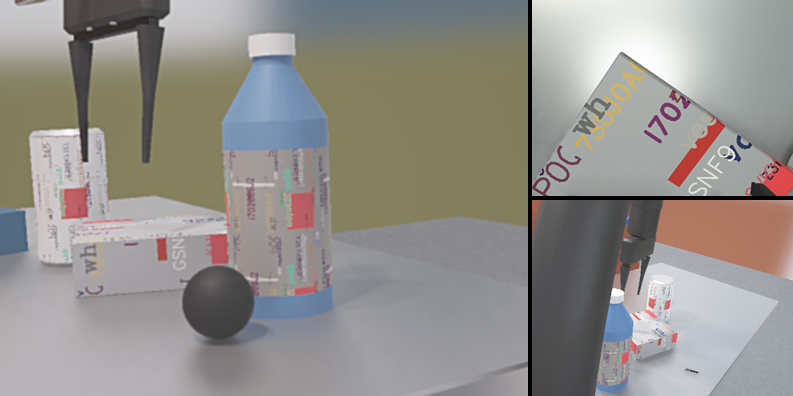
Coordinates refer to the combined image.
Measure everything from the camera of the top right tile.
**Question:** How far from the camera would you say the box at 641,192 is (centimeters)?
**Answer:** Approximately 18.0 centimeters.

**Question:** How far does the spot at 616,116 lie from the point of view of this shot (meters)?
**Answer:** Approximately 0.173 meters.

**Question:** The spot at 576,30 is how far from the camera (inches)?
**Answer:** Approximately 8.1 inches.

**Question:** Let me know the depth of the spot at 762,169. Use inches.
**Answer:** Approximately 7.2 inches.

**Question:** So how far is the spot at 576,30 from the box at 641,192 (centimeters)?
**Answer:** Approximately 9.9 centimeters.

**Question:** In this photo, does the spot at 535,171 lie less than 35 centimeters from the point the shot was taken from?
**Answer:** Yes.

